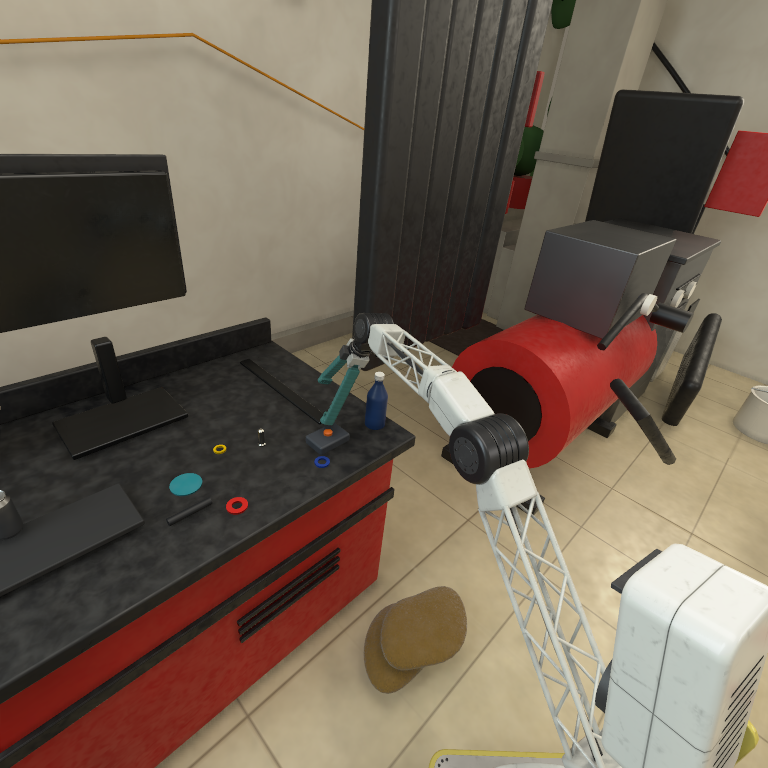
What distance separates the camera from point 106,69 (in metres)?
2.233

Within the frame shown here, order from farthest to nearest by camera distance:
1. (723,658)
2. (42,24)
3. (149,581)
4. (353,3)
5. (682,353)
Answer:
(682,353)
(353,3)
(42,24)
(149,581)
(723,658)

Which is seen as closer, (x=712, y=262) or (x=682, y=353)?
(x=712, y=262)

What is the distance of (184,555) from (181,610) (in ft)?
0.639

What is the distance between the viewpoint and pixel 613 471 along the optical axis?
2892 mm

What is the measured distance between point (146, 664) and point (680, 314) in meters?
2.850

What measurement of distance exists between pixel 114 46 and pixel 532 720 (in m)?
3.542

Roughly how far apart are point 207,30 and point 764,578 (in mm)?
4178

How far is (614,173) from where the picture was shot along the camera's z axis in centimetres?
342.9

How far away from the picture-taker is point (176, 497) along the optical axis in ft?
4.205

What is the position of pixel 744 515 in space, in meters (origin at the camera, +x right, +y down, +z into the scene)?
(2.159, 0.788, 2.659)

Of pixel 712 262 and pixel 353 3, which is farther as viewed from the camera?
pixel 712 262

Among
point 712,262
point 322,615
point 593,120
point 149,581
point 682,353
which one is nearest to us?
point 149,581

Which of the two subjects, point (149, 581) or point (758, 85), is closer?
point (149, 581)

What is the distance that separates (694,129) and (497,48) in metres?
2.025

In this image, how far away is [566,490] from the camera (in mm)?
2703

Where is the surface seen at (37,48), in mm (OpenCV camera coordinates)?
(-1585, -1535, 2032)

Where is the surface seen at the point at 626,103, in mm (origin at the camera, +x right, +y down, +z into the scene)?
(1723, -1993, 3154)

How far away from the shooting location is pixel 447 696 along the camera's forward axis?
1.693 meters

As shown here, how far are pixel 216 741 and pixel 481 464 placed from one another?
1453 mm

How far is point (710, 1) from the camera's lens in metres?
3.587

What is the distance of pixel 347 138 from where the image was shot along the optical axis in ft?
11.169

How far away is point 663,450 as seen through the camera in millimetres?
1839
